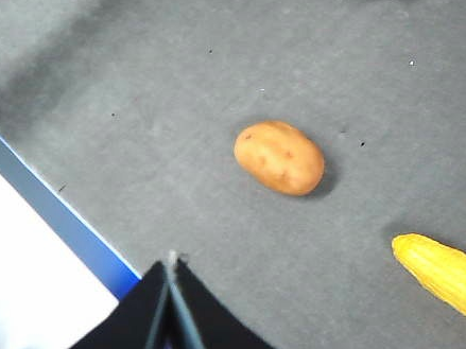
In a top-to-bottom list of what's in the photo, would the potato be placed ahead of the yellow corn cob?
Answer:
Yes.
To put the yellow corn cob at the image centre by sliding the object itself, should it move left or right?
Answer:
Left.
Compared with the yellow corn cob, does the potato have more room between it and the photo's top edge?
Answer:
No.
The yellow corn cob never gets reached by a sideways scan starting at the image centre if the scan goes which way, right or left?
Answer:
Left.
